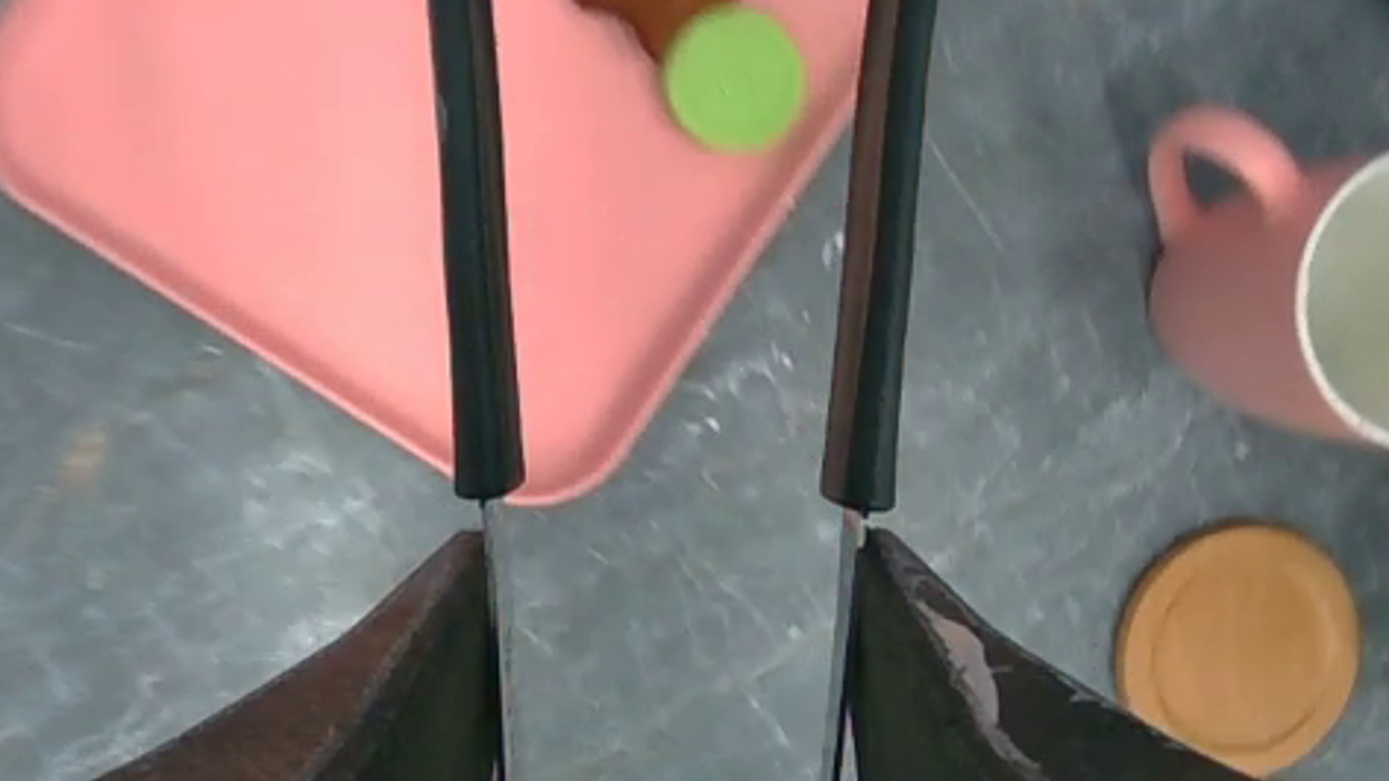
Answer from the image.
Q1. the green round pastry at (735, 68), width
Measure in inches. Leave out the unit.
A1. 1.7

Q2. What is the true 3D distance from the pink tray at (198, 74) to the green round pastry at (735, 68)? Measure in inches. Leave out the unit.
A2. 6.4

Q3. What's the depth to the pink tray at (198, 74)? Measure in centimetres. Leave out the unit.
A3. 37.9

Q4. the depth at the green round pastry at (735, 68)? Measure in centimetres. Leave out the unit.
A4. 39.3

